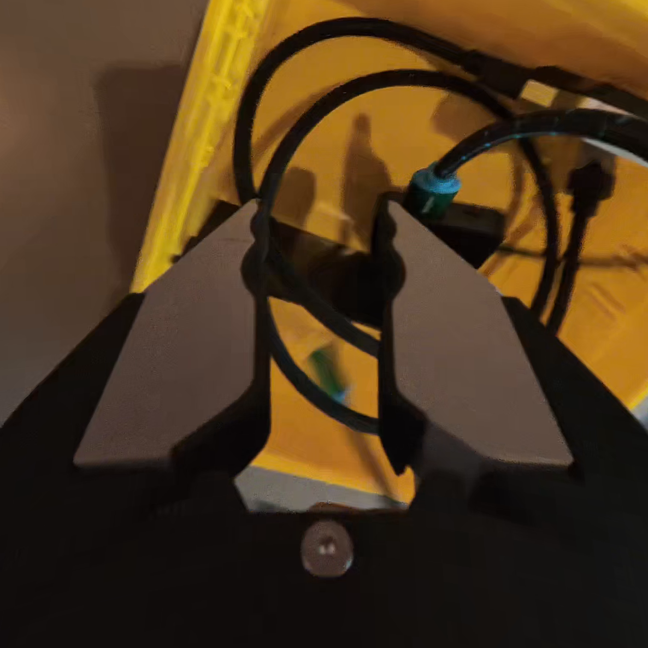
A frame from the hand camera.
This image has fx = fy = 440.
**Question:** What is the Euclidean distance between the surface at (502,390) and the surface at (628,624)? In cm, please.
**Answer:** It's about 3.2 cm.

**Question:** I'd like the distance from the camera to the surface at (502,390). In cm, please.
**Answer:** The surface at (502,390) sits about 7.6 cm away.

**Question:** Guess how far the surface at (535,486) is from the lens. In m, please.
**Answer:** The depth is 0.065 m.

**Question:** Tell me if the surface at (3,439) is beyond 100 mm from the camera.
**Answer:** nope

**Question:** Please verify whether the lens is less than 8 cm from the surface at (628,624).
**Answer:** yep

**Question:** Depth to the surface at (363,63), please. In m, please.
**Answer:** That's 0.195 m.

